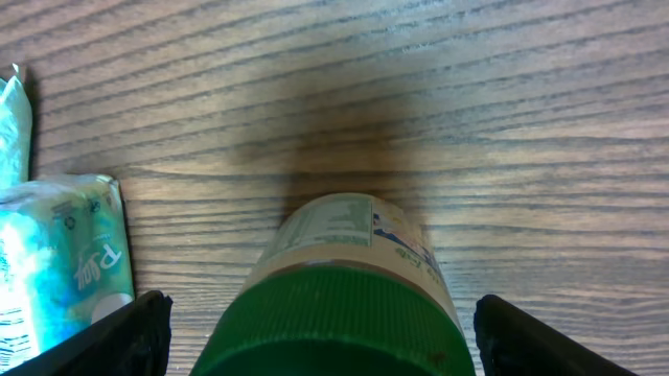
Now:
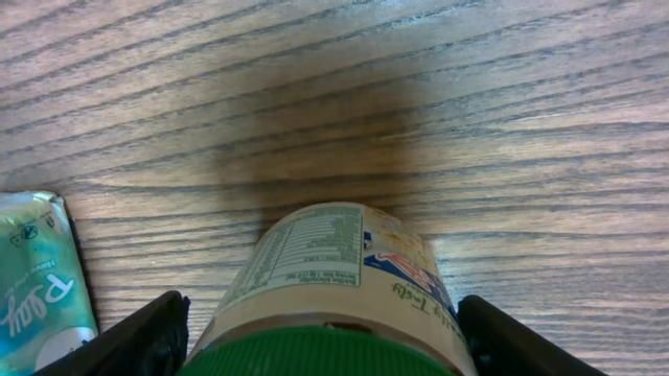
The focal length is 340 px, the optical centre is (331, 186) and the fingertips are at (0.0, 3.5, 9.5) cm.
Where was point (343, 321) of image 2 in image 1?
[359, 265]
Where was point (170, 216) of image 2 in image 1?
[207, 201]
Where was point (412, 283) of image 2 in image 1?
[410, 250]
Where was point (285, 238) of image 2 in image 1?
[310, 216]
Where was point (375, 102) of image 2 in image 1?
[386, 112]
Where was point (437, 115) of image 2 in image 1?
[436, 124]
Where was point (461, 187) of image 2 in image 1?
[455, 185]
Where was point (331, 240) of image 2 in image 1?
[348, 217]
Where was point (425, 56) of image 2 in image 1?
[428, 76]
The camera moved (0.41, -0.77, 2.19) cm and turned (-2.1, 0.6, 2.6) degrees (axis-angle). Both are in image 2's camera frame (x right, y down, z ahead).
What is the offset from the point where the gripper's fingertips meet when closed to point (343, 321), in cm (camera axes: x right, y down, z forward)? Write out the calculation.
Same point in image 1: (359, 265)
Lens distortion: small
Corrected for the turn = (359, 265) rotated by (2.1, -0.6, -2.6) degrees = (358, 251)
Shift in y = 251 - 321 = -70 px
Pixels from centre = 251 - 186 = 65 px
Depth = (focal length × move down - pixels from centre × move ahead) / shift = (340 × (-0.77) - 65 × 2.19) / (-70) = (-261.8 - 142.35) / (-70) = -404.15 / (-70) = 5.8 cm
Right of the camera = (x - centre x) × depth / focal length = (343 - 331) × 5.8 / 340 = 0.2 cm
Down from the camera = (y - centre y) × depth / focal length = (321 - 186) × 5.8 / 340 = 2.3 cm
Offset = (right, down, depth) - fingertips = (0.2, 2.3, 5.8) - (0.0, 3.5, 9.5) = (0.2, -1.2, -3.7) cm
Between the fingers? no
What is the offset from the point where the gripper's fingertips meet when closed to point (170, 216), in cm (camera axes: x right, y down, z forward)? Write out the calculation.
Same point in image 1: (207, 201)
Lens distortion: small
Corrected for the turn = (207, 201) rotated by (2.1, -0.6, -2.6) degrees = (204, 194)
Shift in x = 204 - 170 = 34 px
Pixels from centre = 204 - 331 = -127 px
Depth = (focal length × move right - pixels from centre × move ahead) / shift = (340 × 0.41 - (-127) × 2.19) / 34 = (139.4 - (-278.13)) / 34 = 417.53 / 34 = 12.3 cm
Right of the camera = (x - centre x) × depth / focal length = (170 - 331) × 12.3 / 340 = -5.8 cm
Down from the camera = (y - centre y) × depth / focal length = (216 - 186) × 12.3 / 340 = 1.1 cm
Offset = (right, down, depth) - fingertips = (-5.8, 1.1, 12.3) - (0.0, 3.5, 9.5) = (-5.8, -2.4, 2.8) cm
Between the fingers? no
